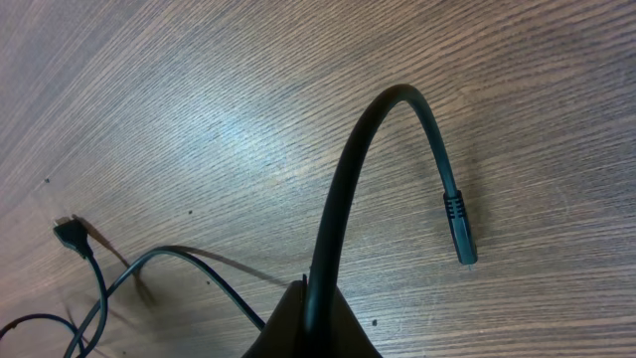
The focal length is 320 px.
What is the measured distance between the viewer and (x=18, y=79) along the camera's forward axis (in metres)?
0.290

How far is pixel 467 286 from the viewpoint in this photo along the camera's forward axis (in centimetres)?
18.1

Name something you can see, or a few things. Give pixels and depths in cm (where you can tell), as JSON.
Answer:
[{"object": "plug", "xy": [68, 236], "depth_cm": 31.2}, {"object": "cable", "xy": [342, 189]}]

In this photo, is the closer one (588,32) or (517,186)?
(588,32)

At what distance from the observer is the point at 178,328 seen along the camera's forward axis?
0.299 meters

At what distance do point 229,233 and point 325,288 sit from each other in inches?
7.24

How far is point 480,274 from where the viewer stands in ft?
0.581

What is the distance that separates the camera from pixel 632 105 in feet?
0.437

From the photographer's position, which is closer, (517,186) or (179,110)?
(517,186)

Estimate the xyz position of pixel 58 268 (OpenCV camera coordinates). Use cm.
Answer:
(-28.8, 10.2, 35.8)

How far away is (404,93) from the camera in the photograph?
0.110 metres

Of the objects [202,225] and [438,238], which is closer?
[438,238]

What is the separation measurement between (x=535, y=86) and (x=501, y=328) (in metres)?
0.132

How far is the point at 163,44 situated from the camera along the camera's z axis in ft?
0.713

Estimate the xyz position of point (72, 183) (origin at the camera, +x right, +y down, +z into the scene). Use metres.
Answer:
(-0.230, 0.005, 0.302)

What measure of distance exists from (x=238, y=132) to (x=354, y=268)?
116mm

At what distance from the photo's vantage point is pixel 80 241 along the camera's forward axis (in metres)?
0.315

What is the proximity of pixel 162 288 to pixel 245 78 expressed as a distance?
21.1 centimetres
